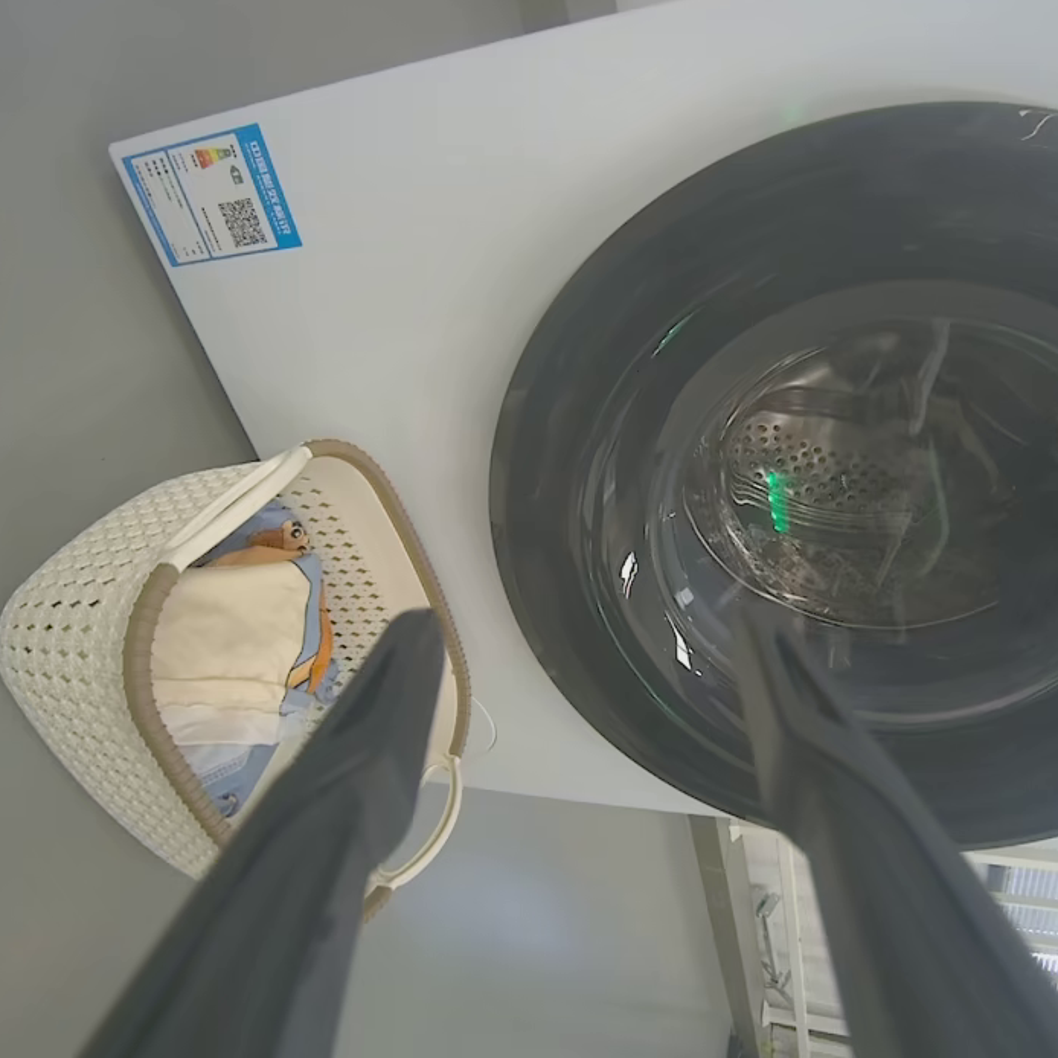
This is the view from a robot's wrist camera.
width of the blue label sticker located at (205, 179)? Approx. 6.3 centimetres
